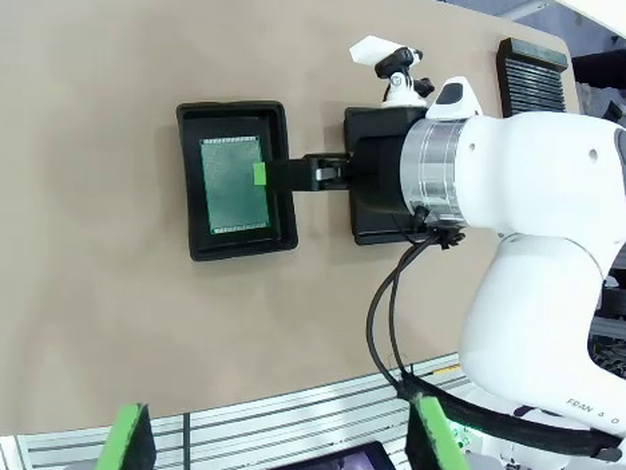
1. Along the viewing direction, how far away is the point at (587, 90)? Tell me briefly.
Roughly 236.7 centimeters.
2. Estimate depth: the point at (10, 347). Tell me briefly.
Maybe 48.4 centimeters.
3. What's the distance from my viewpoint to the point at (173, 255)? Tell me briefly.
Roughly 57.3 centimeters from the viewpoint.
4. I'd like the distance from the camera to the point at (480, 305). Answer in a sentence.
It's about 34.4 centimeters away.
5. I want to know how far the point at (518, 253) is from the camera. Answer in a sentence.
It's 32.8 centimeters away.
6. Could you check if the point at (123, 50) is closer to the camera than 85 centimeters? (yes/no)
Yes.
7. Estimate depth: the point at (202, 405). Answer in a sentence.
That's 58.9 centimeters.
